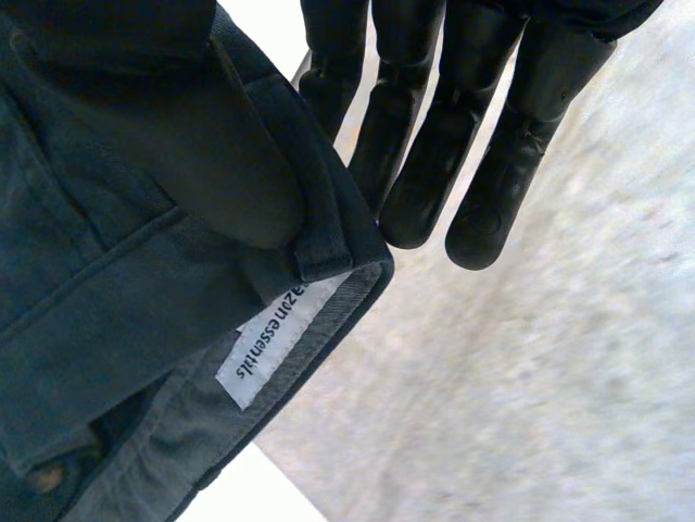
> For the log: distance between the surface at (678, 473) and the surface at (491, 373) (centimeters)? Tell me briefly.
Close to 22.4 centimeters.
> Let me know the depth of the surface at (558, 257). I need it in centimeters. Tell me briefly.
Depth: 59.5 centimeters.
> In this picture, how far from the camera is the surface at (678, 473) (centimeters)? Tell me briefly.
Approximately 48.1 centimeters.
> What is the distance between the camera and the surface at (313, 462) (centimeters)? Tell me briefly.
Approximately 69.6 centimeters.
